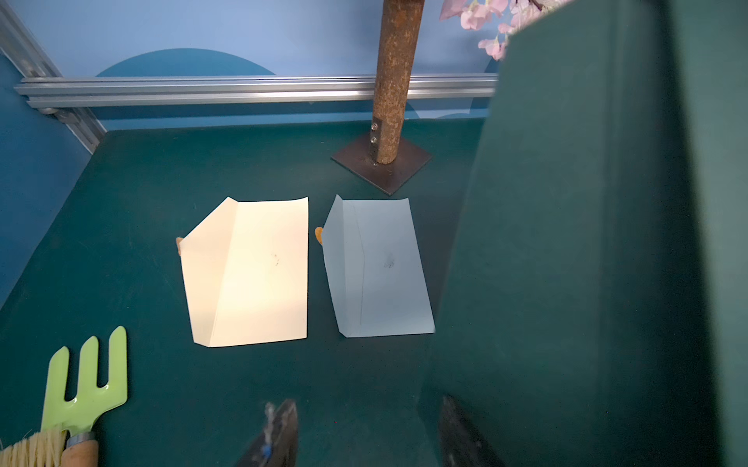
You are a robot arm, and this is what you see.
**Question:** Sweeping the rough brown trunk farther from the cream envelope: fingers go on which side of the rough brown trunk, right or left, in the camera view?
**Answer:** left

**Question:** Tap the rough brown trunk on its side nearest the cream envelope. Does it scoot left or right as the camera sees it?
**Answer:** right

